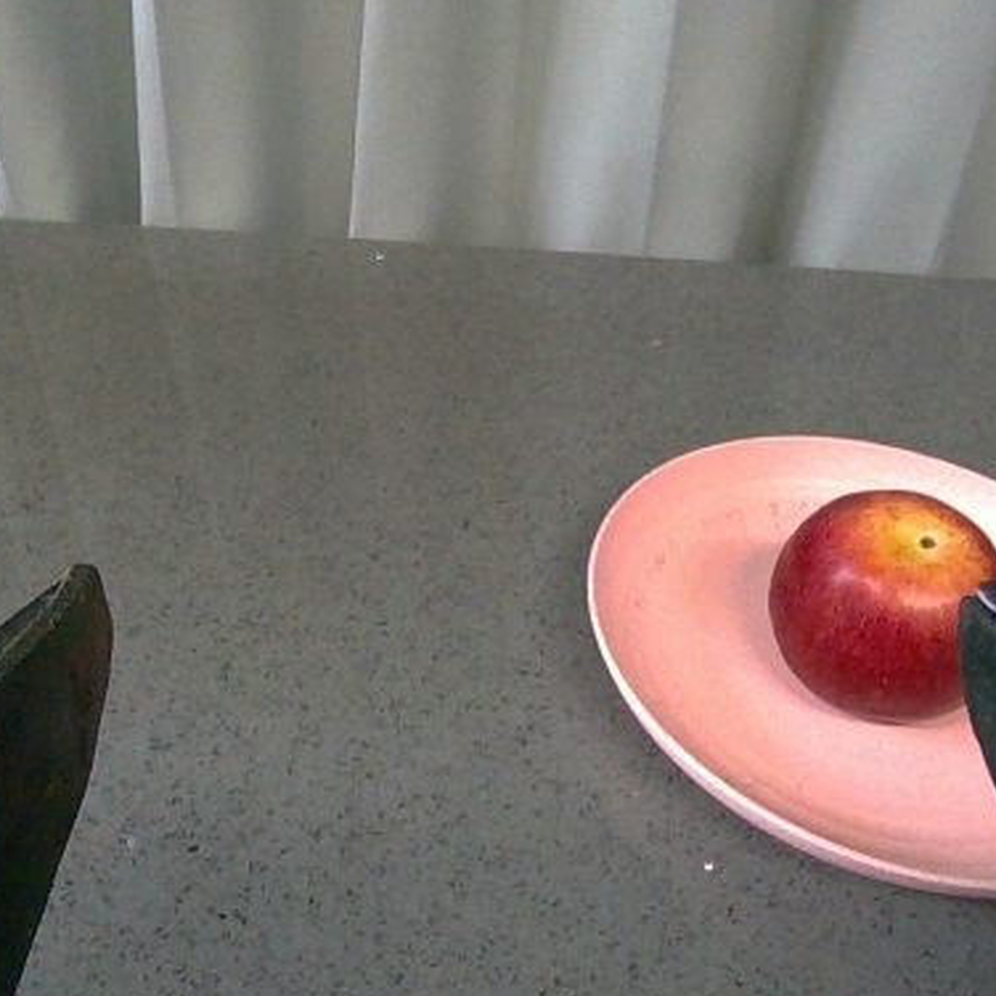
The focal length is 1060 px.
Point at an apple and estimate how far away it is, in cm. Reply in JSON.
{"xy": [880, 565], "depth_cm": 35.4}
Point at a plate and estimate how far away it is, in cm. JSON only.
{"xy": [727, 679], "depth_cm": 40.0}
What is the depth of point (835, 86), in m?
0.667
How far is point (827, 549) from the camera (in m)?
0.368
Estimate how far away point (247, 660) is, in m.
0.413
